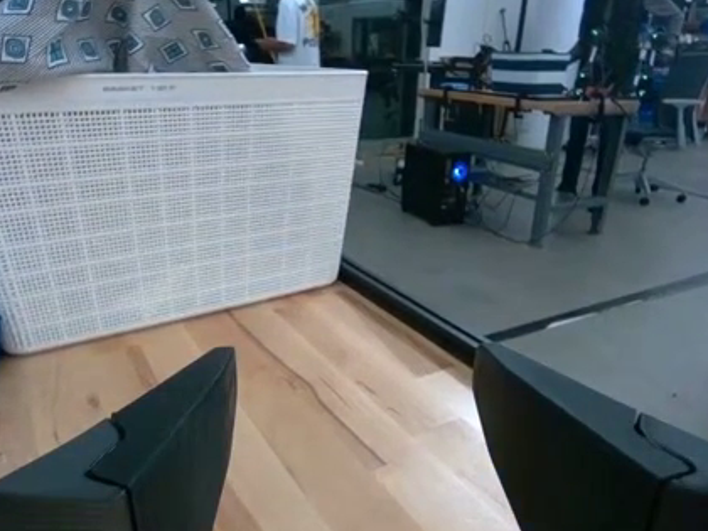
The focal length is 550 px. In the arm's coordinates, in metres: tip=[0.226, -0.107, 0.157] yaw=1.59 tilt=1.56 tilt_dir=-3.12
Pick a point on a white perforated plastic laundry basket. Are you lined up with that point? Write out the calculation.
White perforated plastic laundry basket: at (144, 196)
Where the gripper would land if lowered vertically: below the picture
Offset right in the picture ≈ -0.151 m
Offset up in the picture ≈ 0.344 m
Picture right, in the arm's axes = (cos(yaw), sin(yaw)) = (cos(1.59), sin(1.59)) = (-0.019, 1.000)
Picture up, in the arm's axes = (-sin(yaw), cos(yaw)) = (-1.000, -0.019)
Move = offset right × picture right + offset up × picture up = -0.151 × (-0.019, 1.000) + 0.344 × (-1.000, -0.019) = (-0.341, -0.158) m
New position = tip + move = (0.226, -0.107) + (-0.341, -0.158) = (-0.115, -0.265) m
Length of the move = √((-0.341)² + (-0.158)²) = 0.376 m
Lined up (within 0.02 m)? 0.376 ≥ 0.02, so no
